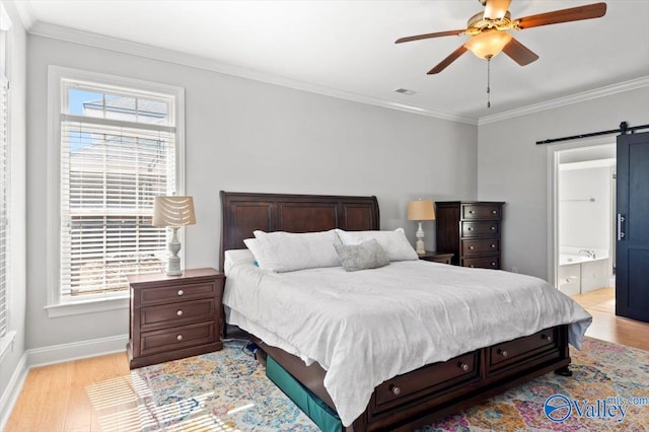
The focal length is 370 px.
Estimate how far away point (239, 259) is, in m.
3.56
